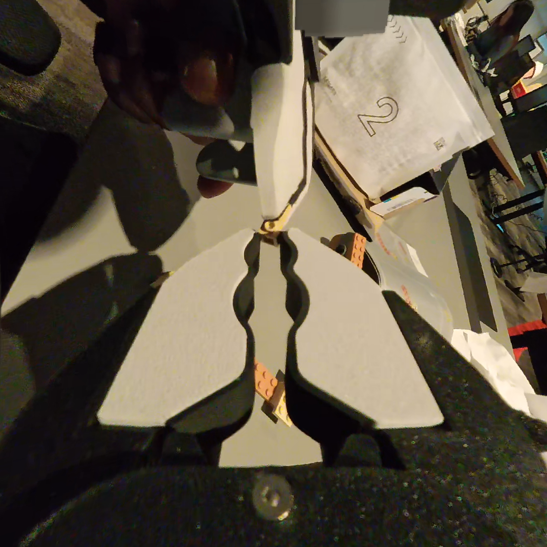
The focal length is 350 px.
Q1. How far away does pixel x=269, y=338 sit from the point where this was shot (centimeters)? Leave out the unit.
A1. 25.7

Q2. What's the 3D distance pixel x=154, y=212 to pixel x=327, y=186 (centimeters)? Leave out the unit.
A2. 21.9

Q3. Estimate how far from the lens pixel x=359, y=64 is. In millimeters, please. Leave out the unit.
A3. 354

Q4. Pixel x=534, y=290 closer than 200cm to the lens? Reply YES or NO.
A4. NO.

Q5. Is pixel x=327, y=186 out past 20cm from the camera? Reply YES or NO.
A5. YES.

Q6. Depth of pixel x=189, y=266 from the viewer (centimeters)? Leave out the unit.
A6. 10.3

